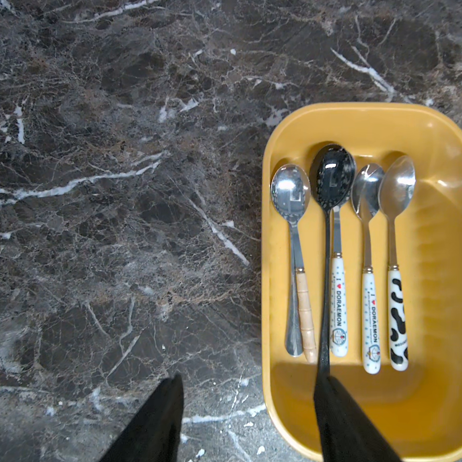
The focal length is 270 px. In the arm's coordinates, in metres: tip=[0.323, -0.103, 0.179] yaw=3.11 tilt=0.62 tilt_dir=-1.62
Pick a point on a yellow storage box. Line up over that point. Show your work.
Yellow storage box: at (442, 292)
Where the gripper would land: (243, 319)
Offset right in the picture ≈ 0.171 m
Offset up in the picture ≈ 0.023 m
Picture right, in the arm's axes = (cos(yaw), sin(yaw)) = (cos(3.11), sin(3.11)) = (-1.000, 0.032)
Picture up, in the arm's axes = (-sin(yaw), cos(yaw)) = (-0.032, -1.000)
Move = offset right × picture right + offset up × picture up = 0.171 × (-1.000, 0.032) + 0.023 × (-0.032, -1.000) = (-0.172, -0.018) m
Target = tip + move = (0.323, -0.103) + (-0.172, -0.018) = (0.151, -0.121) m
Distance to move = √((-0.172)² + (-0.018)²) = 0.173 m
Lined up to begin with (within 0.02 m)? 0.173 ≥ 0.02, so no
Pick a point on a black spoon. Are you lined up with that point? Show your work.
Black spoon: at (332, 174)
Where the gripper would land: (243, 319)
Offset right in the picture ≈ 0.082 m
Offset up in the picture ≈ 0.124 m
Picture right, in the arm's axes = (cos(yaw), sin(yaw)) = (cos(3.11), sin(3.11)) = (-1.000, 0.032)
Picture up, in the arm's axes = (-sin(yaw), cos(yaw)) = (-0.032, -1.000)
Move = offset right × picture right + offset up × picture up = 0.082 × (-1.000, 0.032) + 0.124 × (-0.032, -1.000) = (-0.086, -0.121) m
Target = tip + move = (0.323, -0.103) + (-0.086, -0.121) = (0.237, -0.224) m
Distance to move = √((-0.086)² + (-0.121)²) = 0.148 m
Lined up (within 0.02 m)? 0.148 ≥ 0.02, so no
